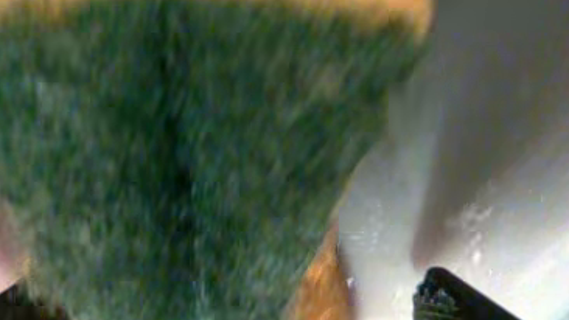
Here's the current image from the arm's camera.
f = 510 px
ok so the green-and-yellow sponge at [170, 145] and the spot at [467, 314], which one is further away from the camera in this shot
Reply in plain English.

The spot at [467, 314] is further.

Length of the straight line joining the spot at [467, 314] and the spot at [350, 97]? Reply in plain English.

Roughly 0.042 metres.

Tell me the distance from the viewpoint to the spot at [266, 132]. Reply in plain English.

Close to 0.061 metres.

Tell me the distance between the camera and the spot at [126, 174]. Reply in plain English.

That's 0.061 metres.

If I drew a straight line from the spot at [436, 66] to the green-and-yellow sponge at [170, 145], how long would it be? Reply in plain English.

~0.045 metres

For the log: distance between the spot at [266, 132] and the spot at [126, 174]? Reply in plain English.

Close to 0.018 metres.

